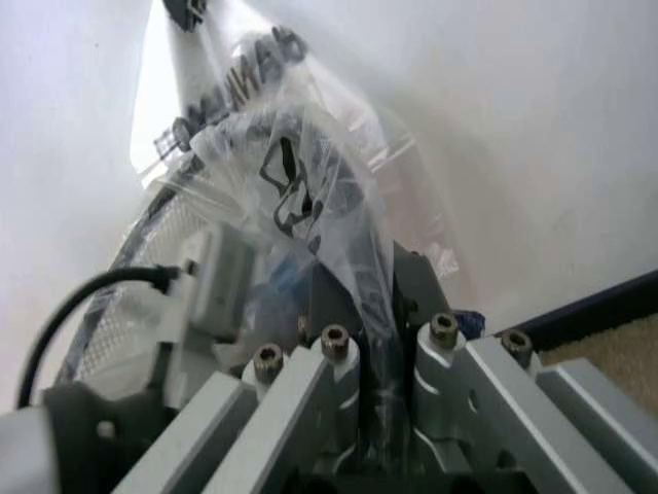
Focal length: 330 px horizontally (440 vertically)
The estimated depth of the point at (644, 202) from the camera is 40.5 centimetres.
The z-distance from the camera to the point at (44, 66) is 40.7 centimetres.
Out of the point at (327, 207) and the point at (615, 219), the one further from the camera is the point at (615, 219).
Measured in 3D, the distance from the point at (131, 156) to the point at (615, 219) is 61.2 centimetres.
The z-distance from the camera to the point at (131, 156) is 41.4 centimetres.
